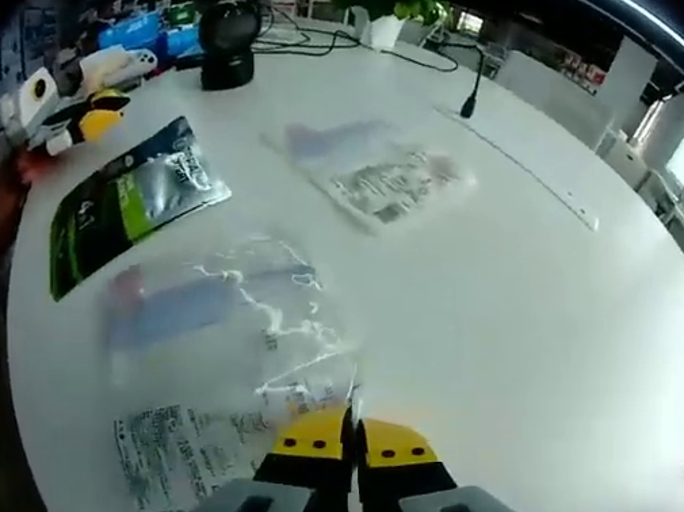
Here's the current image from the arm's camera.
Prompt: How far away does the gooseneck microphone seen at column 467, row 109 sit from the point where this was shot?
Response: 37.2 cm

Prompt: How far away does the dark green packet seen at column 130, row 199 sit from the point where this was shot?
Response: 17.1 cm

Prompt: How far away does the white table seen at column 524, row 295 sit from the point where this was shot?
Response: 17.7 cm

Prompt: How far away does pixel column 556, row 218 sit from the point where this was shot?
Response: 25.2 cm

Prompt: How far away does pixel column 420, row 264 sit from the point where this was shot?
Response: 18.1 cm

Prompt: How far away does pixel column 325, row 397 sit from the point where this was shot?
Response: 12.0 cm

